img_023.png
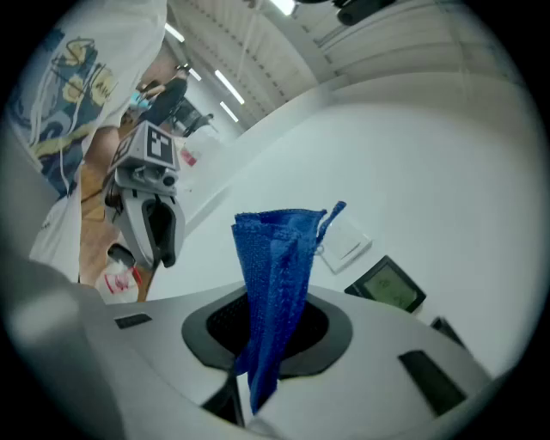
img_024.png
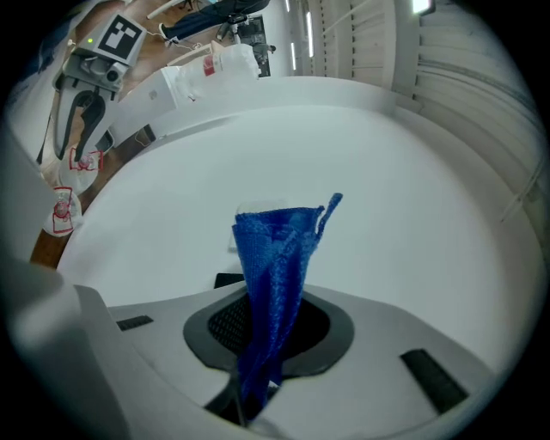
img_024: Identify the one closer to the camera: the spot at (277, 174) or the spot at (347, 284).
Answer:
spot at (347, 284)
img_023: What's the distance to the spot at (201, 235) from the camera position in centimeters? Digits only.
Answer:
70.3
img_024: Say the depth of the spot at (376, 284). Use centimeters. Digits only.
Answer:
12.2
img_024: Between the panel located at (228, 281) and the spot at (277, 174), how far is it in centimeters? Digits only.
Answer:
21.2
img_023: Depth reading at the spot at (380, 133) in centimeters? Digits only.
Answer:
36.6
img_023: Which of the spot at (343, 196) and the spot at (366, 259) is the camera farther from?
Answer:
spot at (343, 196)
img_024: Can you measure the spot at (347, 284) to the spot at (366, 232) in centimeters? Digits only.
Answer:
8.2
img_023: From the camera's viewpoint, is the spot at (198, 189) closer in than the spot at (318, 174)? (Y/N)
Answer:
N
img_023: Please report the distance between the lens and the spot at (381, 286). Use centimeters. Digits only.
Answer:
13.7
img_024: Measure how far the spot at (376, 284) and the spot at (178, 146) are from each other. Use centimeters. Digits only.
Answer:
84.1
